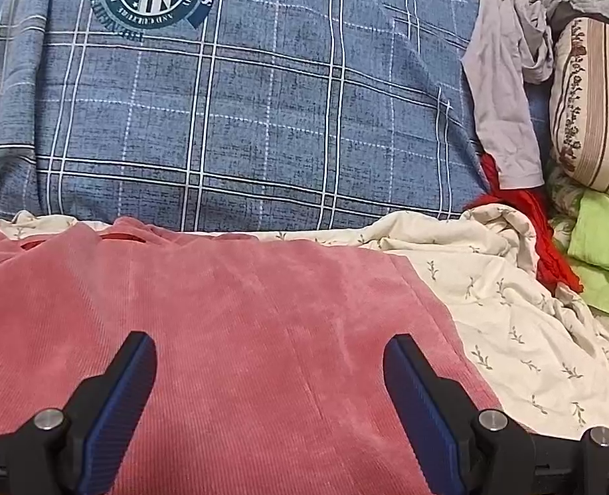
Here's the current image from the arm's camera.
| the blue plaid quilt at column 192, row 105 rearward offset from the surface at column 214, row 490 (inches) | 11.4 |
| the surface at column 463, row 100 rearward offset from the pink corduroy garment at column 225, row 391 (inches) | 12.8 |
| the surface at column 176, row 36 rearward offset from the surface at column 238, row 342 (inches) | 7.2 |
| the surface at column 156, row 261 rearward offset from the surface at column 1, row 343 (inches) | 4.8 |
